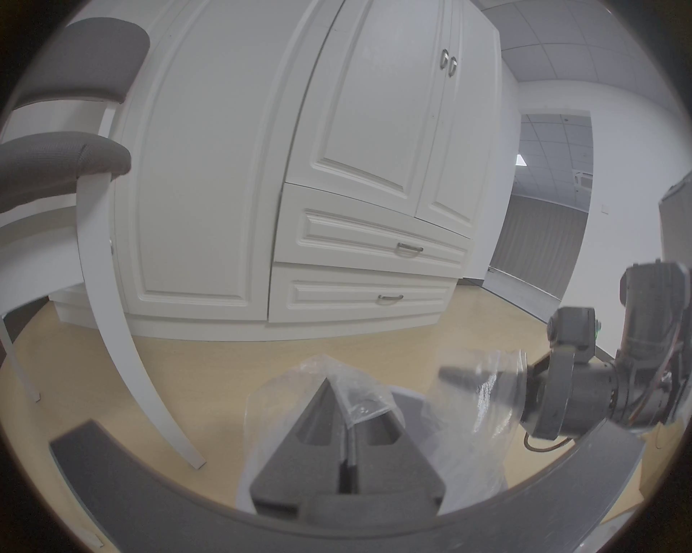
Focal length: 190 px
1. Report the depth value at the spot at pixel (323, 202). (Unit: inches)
It's 16.4 in away.
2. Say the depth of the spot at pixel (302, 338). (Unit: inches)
I'd estimate 22.7 in.
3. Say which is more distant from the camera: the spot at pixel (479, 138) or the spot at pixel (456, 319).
The farther one is the spot at pixel (456, 319).
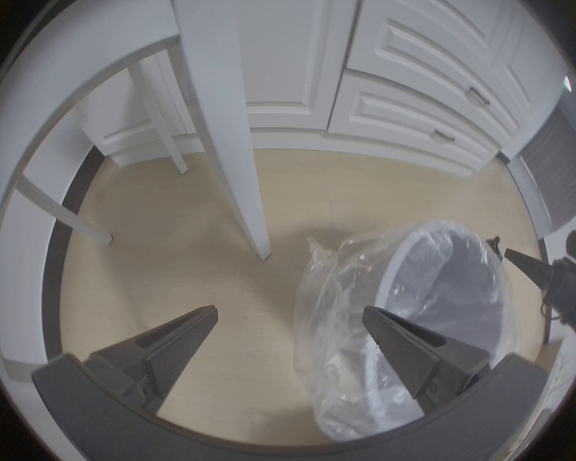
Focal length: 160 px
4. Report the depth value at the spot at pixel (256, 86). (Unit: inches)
It's 11.3 in away.
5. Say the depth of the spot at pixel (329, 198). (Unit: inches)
I'd estimate 16.5 in.
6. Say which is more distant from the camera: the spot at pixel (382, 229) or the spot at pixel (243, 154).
The farther one is the spot at pixel (382, 229).
